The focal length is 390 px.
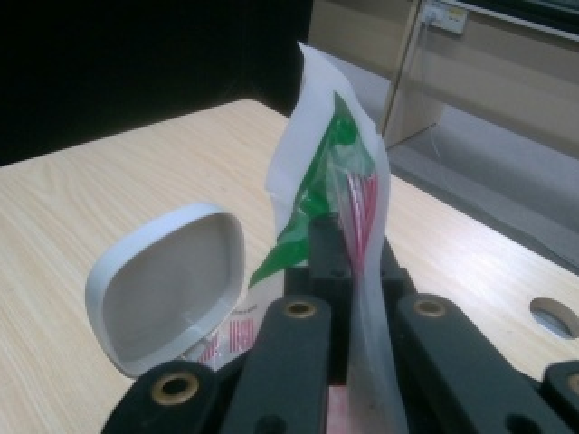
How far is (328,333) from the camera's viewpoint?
6.4 cm

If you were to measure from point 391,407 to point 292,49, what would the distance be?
1.462m

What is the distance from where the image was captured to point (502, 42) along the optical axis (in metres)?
1.414

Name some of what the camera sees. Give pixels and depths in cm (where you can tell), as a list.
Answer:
- lid (169, 290): 17.5 cm
- bag (332, 170)

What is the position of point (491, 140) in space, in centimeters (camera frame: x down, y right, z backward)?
(-44.6, 117.0, -223.3)

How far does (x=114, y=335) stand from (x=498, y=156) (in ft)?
7.575

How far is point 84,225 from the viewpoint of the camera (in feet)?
1.342

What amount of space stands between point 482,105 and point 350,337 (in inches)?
69.33

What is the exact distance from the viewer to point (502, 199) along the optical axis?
5.796ft

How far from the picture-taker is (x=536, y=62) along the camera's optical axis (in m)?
1.376

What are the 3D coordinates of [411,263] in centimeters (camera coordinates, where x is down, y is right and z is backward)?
(4.9, 13.1, -41.7)

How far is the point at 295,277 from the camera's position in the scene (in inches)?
3.46

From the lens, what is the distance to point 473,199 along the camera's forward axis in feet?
5.712

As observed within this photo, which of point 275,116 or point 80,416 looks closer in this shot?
point 80,416

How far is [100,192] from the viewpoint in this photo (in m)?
0.450

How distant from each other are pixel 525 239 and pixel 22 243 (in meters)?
1.698

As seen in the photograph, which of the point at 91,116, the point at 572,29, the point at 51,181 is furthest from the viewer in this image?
the point at 572,29

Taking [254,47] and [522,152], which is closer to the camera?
[254,47]
